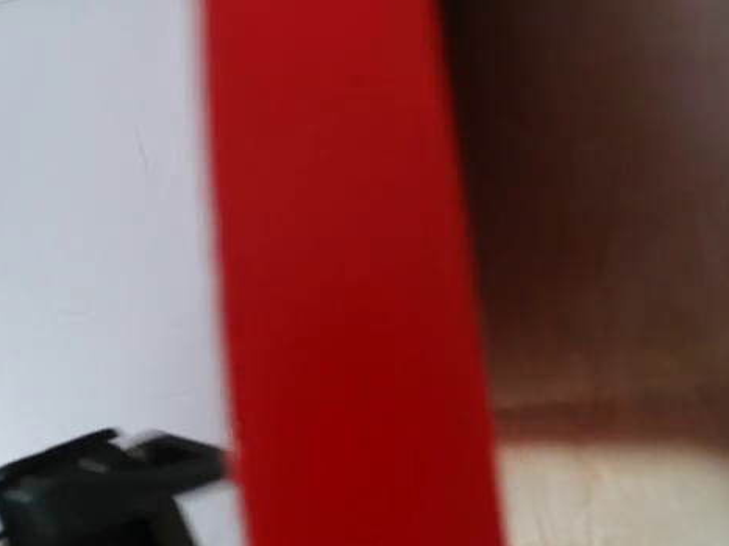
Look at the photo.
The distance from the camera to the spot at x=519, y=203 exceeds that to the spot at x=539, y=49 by 3.0 cm.
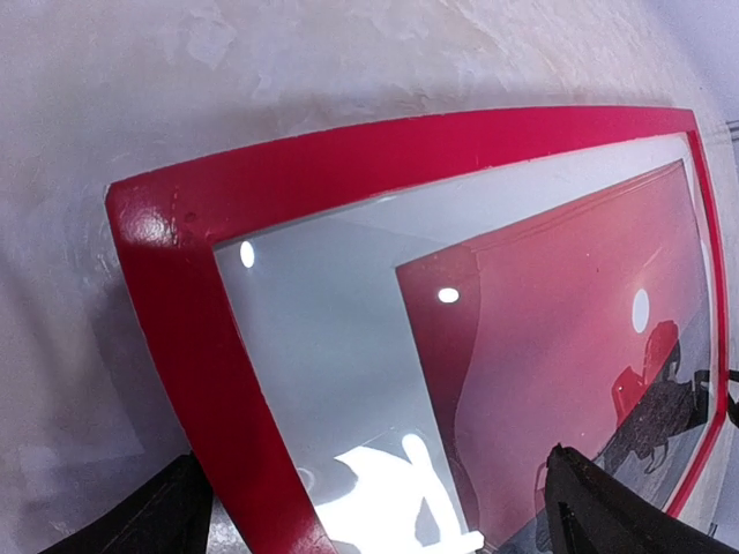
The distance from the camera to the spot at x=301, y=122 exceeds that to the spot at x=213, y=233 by 2.8 cm.
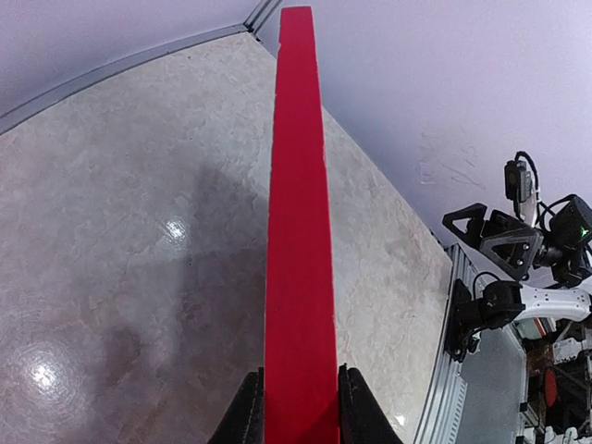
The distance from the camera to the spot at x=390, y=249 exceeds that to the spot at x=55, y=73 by 28.7 cm.
